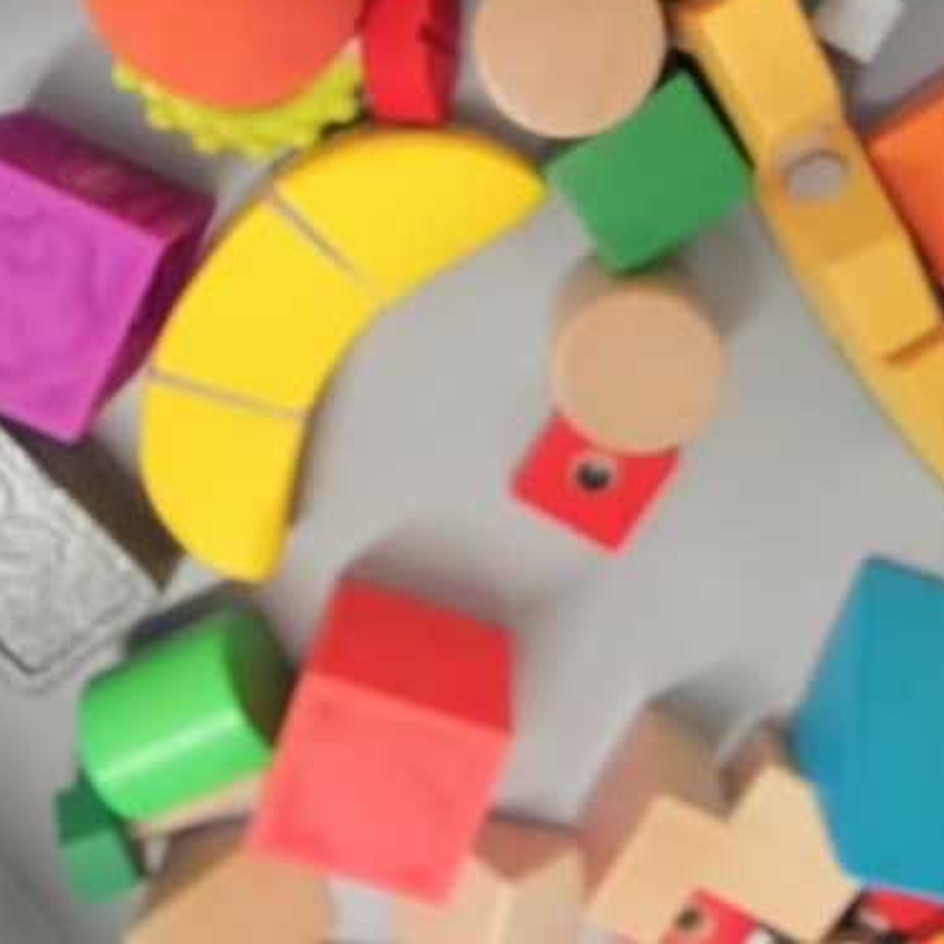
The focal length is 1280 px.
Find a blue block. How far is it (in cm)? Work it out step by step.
Location: (897, 722)
Edge pixels: (891, 887), (905, 569)
Size in pixels = sqrt((905 - 891)**2 + (887 - 569)**2) = 318 px
True size ~ 8.6 cm
Distance = focal length * true size / size in pixels = 1280 * 8.6 / 318 = 34.6 cm
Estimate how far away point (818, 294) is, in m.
0.327
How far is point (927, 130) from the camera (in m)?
0.314
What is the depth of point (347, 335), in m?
0.320
